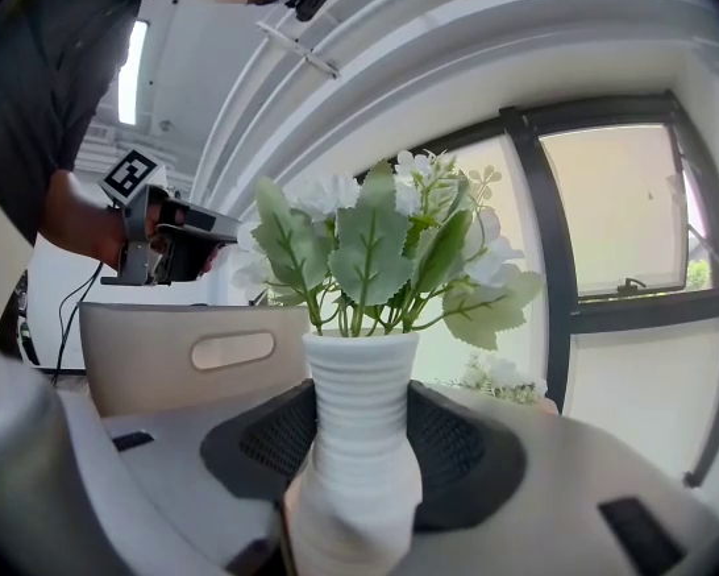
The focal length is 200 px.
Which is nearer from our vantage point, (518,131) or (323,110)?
(518,131)

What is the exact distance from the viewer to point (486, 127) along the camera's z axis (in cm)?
64.7

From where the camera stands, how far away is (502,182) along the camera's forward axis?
67.4 cm

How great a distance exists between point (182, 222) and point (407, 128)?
38.10 inches

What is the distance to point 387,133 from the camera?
0.788 m

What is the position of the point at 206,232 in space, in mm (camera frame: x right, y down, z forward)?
(-174, -62, 190)

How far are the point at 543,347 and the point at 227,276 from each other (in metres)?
2.566

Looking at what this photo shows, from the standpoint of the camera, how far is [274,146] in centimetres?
107.3

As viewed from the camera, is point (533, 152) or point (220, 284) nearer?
point (533, 152)

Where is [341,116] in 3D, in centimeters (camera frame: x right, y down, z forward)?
(-10.0, -90.7, 86.0)

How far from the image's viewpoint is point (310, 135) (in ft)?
3.306

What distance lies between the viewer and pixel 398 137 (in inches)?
32.00

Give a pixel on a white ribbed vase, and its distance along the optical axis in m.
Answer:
[358,431], 0.079 m

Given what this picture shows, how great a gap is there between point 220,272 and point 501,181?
2.780 m

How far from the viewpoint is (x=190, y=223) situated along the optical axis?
17.7 cm

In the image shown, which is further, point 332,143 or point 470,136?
point 332,143

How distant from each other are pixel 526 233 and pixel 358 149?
86.8 cm

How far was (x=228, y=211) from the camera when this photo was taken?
1.850 m
